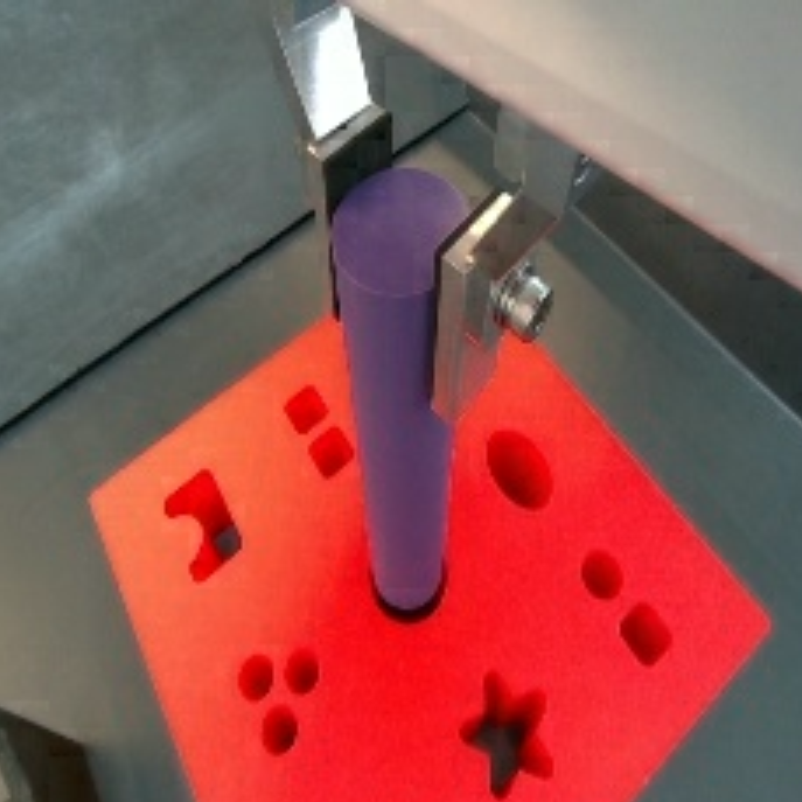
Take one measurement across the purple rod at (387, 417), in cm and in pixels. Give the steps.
True span ≈ 13.8 cm
Endpoints: (376, 584), (404, 169)
Span in the image = √((404 - 376)² + (584 - 169)²) = 416 px
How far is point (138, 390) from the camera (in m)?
0.36
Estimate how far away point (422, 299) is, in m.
0.12
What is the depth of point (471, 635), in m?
0.24
